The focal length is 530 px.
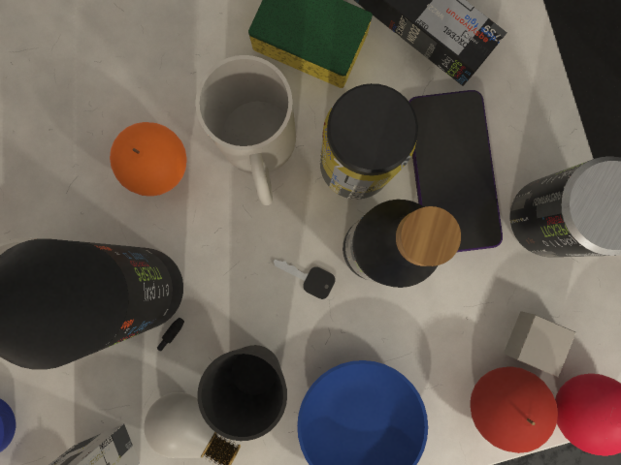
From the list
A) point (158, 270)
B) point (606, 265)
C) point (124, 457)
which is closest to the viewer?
point (158, 270)

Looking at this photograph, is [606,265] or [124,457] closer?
[124,457]

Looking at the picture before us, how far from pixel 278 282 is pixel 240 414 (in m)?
0.121

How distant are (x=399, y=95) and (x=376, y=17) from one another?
178mm

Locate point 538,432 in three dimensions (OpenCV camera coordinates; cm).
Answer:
(18.2, 16.1, 42.3)

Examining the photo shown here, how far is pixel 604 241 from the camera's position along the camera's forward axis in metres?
0.385

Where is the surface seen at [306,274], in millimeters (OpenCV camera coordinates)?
(-4, 39, 491)

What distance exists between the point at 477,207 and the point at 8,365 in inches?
18.05

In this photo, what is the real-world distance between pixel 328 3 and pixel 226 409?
361mm

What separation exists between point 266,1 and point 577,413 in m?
0.440

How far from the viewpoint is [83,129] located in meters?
0.501

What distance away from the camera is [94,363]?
0.488 m

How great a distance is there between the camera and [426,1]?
47.0cm

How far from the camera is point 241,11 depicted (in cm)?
50.8

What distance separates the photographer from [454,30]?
468 millimetres

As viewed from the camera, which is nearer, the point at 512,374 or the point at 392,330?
the point at 512,374

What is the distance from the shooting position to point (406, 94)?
504mm

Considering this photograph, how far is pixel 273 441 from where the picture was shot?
485 millimetres

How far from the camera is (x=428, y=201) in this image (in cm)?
48.9

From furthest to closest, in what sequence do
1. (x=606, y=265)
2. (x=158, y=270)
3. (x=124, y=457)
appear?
1. (x=606, y=265)
2. (x=124, y=457)
3. (x=158, y=270)

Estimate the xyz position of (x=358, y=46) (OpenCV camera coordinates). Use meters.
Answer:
(0.042, -0.165, 0.467)

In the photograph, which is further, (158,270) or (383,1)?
(383,1)

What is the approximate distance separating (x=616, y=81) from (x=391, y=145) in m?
0.612
